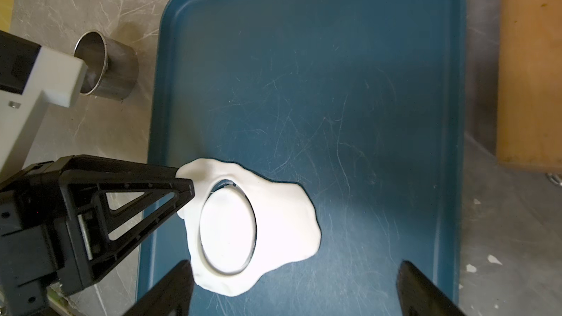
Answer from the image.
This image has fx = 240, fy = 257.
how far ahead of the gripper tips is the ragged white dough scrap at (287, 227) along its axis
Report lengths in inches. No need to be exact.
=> 3 inches
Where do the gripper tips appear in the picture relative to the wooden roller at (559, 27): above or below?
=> Below
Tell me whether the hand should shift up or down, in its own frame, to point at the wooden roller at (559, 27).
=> Up
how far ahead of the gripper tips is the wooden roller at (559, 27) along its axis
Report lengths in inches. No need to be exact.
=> 2 inches
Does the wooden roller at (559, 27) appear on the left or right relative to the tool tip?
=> Right
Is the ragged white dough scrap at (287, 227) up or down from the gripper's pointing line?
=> Down
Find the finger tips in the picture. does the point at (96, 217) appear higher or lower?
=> Higher
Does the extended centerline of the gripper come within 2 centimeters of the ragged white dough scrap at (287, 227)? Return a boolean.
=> False
